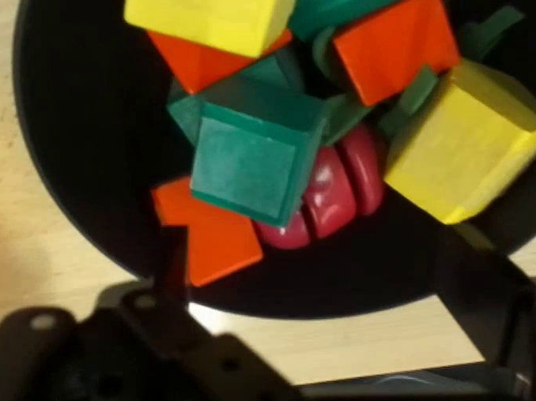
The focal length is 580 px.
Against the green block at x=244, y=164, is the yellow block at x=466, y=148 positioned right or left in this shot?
Right.

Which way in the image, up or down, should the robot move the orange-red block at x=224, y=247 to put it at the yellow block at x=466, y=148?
Up.

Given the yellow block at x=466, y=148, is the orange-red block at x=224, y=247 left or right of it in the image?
Left.

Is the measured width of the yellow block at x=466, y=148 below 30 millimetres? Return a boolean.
False

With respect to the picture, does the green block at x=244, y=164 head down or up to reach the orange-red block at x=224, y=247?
Down.

